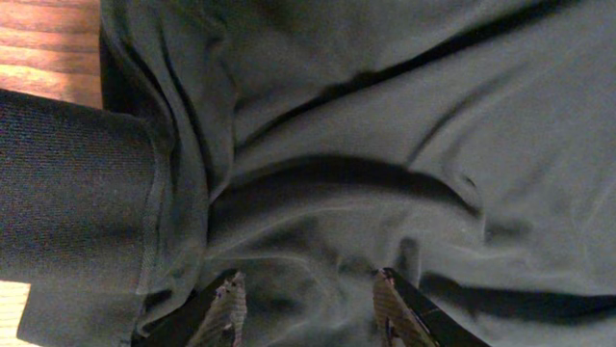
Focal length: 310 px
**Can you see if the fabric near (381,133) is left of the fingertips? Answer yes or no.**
no

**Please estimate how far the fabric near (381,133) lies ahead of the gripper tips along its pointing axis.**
It's 4.9 in.

